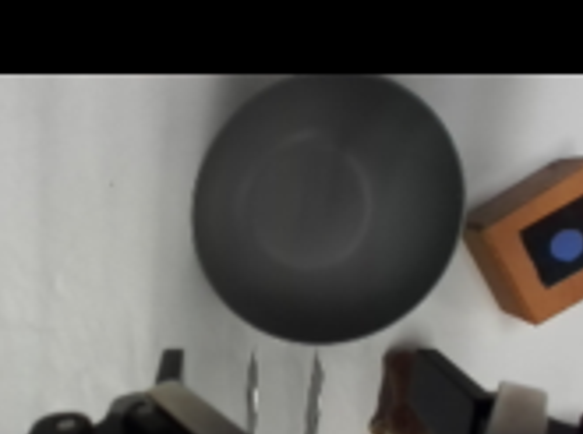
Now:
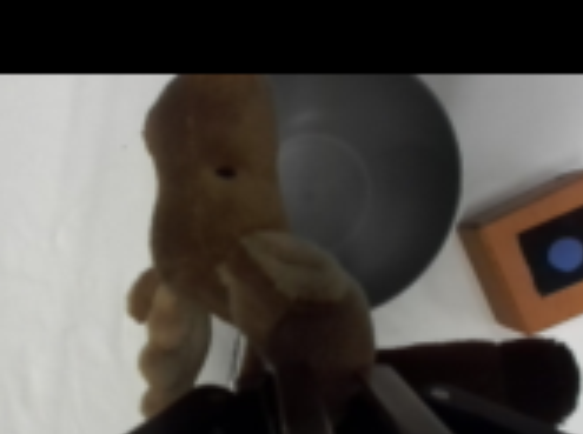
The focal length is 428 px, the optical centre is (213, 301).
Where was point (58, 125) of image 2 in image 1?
[38, 168]
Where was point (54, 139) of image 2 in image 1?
[37, 183]
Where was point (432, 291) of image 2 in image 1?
[438, 288]
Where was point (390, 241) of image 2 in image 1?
[396, 251]
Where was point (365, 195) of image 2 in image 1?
[365, 204]
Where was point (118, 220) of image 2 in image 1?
[116, 258]
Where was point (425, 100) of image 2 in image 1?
[422, 112]
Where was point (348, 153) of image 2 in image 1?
[343, 163]
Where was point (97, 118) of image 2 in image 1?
[78, 156]
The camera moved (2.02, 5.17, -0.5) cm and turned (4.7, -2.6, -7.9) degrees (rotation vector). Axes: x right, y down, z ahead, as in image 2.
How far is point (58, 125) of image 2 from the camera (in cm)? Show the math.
Match in image 1: (38, 168)
Lens distortion: small
With the camera's turn undone = (38, 168) rotated by (-4.7, 2.6, 7.9) degrees = (81, 187)
Disparity in y = 187 − 125 = 62 px
Pixels from centre = 187 − 301 = -114 px
Depth = (focal length × move down − pixels from centre × move ahead) / disparity = (428 × 5.17 − (-114) × (-0.5)) / 62 = (2212.76 − 57) / 62 = 2155.76 / 62 = 34.8 cm
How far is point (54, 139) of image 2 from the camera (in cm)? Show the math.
Match in image 1: (37, 183)
Lens distortion: small
With the camera's turn undone = (37, 183) rotated by (-4.7, 2.6, 7.9) degrees = (77, 201)
Disparity in y = 201 − 139 = 62 px
Pixels from centre = 201 − 301 = -100 px
Depth = (focal length × move down − pixels from centre × move ahead) / disparity = (428 × 5.17 − (-100) × (-0.5)) / 62 = (2212.76 − 50) / 62 = 2162.76 / 62 = 34.9 cm
